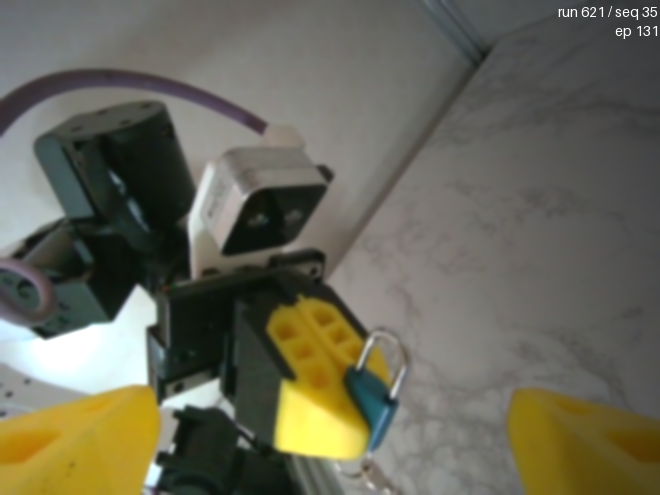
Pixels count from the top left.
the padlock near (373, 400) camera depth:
152 mm
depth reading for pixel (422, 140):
816 mm
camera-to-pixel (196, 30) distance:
632 mm
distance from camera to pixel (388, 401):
150 mm
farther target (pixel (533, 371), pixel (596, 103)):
pixel (596, 103)
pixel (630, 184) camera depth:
353 mm
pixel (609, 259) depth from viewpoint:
328 mm
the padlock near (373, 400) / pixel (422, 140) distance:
740 mm
